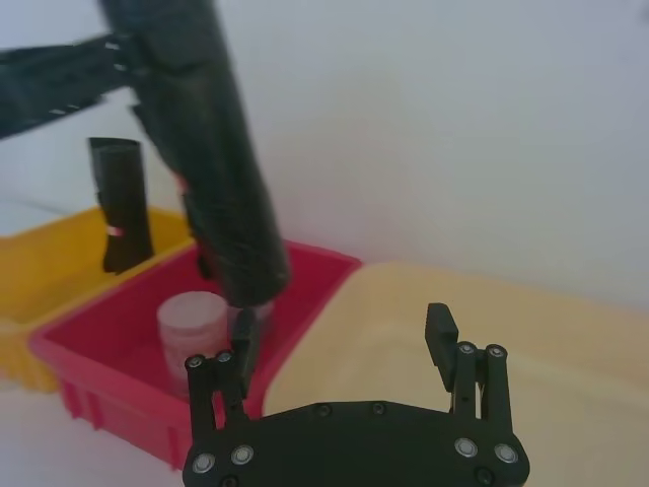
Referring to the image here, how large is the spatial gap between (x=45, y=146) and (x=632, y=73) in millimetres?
741

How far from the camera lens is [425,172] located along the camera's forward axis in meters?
0.40

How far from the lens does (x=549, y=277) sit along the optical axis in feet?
1.25

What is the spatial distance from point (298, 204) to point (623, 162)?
1.022 feet

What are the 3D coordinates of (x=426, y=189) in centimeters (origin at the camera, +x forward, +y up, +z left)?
(40.1, 5.5, -10.1)

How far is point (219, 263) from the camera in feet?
0.68

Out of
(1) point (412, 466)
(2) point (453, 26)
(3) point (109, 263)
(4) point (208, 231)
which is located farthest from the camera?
(3) point (109, 263)

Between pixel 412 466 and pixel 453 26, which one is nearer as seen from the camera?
pixel 412 466

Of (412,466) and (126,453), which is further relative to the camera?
(126,453)

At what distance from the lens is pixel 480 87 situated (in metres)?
0.34

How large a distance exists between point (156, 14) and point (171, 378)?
0.26 metres

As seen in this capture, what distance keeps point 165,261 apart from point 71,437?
16.3cm

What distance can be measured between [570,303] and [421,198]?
166 millimetres

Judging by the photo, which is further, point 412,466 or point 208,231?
point 208,231

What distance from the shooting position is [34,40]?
0.54 m

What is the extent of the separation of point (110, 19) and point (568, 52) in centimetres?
31.6

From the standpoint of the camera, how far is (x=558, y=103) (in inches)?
12.68

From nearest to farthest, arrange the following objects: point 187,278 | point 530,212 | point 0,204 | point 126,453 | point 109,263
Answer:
1. point 126,453
2. point 530,212
3. point 187,278
4. point 109,263
5. point 0,204

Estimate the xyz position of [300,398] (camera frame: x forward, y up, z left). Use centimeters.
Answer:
(29.4, -11.5, 1.9)

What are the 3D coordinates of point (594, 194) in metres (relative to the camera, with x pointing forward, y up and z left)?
(0.337, 0.042, -0.229)

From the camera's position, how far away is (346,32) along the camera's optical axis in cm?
37.7

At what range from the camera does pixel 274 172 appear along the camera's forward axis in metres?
0.47

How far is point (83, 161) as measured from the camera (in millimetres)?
596
